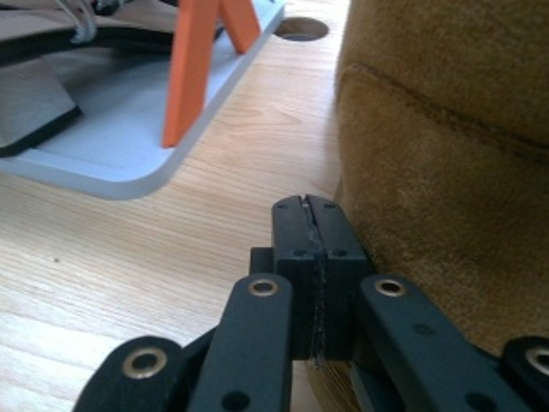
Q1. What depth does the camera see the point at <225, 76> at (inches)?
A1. Approx. 9.4in

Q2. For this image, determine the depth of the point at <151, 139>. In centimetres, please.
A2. Approx. 20.0cm

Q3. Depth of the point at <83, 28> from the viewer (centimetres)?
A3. Approx. 18.3cm

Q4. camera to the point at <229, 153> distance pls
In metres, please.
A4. Approx. 0.207m

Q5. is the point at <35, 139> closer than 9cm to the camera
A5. No

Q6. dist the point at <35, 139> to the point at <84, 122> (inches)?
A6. Approx. 1.1in

